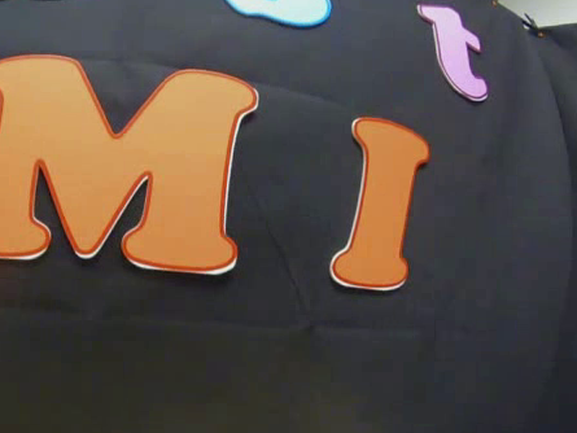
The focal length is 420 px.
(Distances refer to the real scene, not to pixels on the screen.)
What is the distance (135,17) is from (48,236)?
1.349 ft

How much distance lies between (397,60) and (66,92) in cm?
58.8

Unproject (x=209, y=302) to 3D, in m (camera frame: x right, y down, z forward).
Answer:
(-0.119, 0.148, 0.606)

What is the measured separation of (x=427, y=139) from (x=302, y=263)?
379 millimetres

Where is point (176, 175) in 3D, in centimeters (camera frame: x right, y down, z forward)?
(-15.4, -6.9, 57.5)

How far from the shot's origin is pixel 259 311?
0.65 meters

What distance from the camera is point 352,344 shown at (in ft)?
2.37

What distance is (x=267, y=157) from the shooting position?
0.64 m

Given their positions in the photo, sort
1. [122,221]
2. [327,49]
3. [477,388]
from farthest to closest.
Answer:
[477,388] > [327,49] > [122,221]

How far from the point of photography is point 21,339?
0.48 metres

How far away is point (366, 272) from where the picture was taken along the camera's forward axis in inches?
28.19

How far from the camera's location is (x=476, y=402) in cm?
88.7

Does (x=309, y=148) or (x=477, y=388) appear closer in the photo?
(x=309, y=148)

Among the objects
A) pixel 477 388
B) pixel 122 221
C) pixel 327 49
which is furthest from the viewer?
pixel 477 388

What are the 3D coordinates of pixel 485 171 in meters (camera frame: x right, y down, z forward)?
(0.440, -0.136, 0.849)

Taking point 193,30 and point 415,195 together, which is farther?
point 415,195

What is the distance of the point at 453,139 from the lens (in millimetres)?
807

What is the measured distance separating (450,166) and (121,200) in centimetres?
62.2

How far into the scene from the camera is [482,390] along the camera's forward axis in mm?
893

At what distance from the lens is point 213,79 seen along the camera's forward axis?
599 mm

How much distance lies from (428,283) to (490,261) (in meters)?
0.20

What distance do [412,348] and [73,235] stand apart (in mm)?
662
